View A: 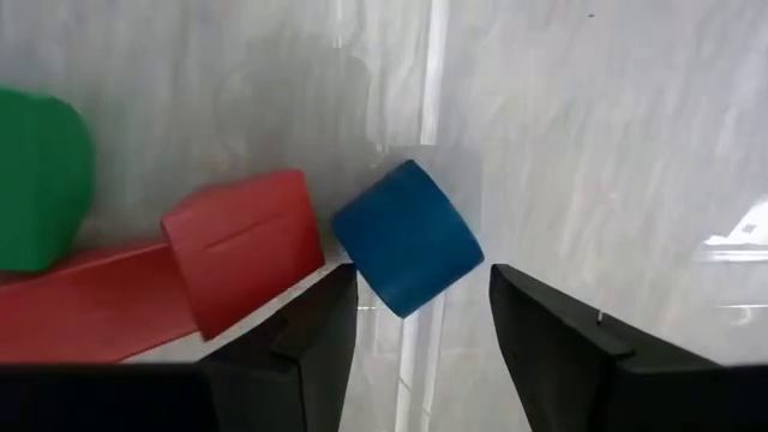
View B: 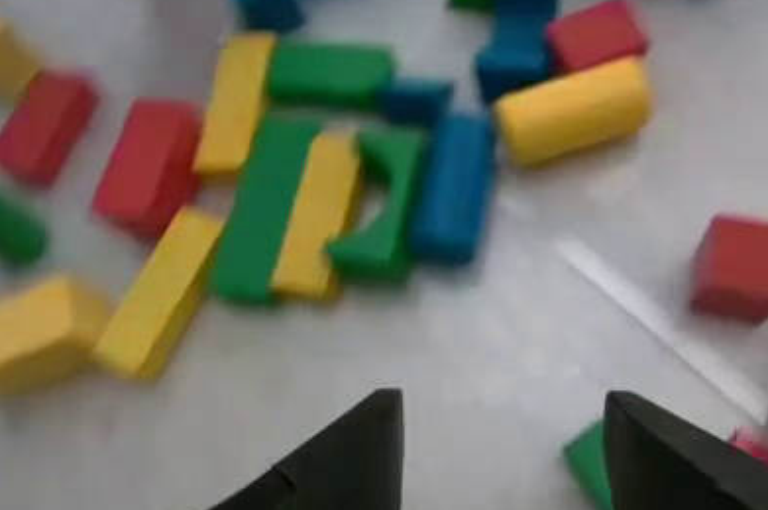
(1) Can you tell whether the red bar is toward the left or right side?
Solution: Left.
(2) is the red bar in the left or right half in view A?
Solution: Left.
